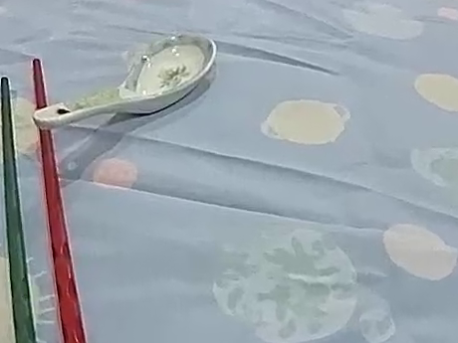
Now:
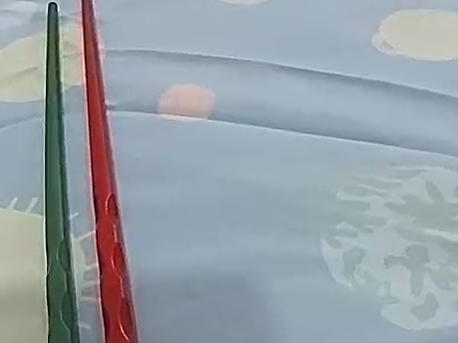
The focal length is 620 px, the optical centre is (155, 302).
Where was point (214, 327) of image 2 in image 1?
[137, 342]
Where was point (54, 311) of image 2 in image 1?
[19, 329]
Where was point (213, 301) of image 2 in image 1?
[136, 324]
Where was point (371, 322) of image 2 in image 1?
[248, 339]
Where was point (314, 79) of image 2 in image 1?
[213, 158]
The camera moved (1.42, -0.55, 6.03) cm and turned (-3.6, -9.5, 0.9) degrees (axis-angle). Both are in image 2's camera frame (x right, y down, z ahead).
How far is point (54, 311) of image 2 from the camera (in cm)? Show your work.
In image 1: (19, 329)
Lens distortion: small
Without the rotation = (19, 329) rotated by (3.6, 9.5, -0.9) degrees = (124, 291)
Shift in x = 124 - 54 = 70 px
Pixels from centre = 124 - 155 = -31 px
Depth = (focal length * move right - pixels from centre * move ahead) / shift = (620 * 1.42 - (-31) * 6.03) / 70 = (880.4 - (-186.93)) / 70 = 1067.33 / 70 = 15.2 cm
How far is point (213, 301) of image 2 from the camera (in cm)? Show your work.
In image 1: (136, 324)
Lens distortion: small
Without the rotation = (136, 324) rotated by (3.6, 9.5, -0.9) degrees = (239, 284)
Shift in x = 239 - 213 = 26 px
Pixels from centre = 239 - 155 = 84 px
Depth = (focal length * move right - pixels from centre * move ahead) / shift = (620 * 1.42 - 84 * 6.03) / 26 = (880.4 - 506.52) / 26 = 373.88 / 26 = 14.4 cm
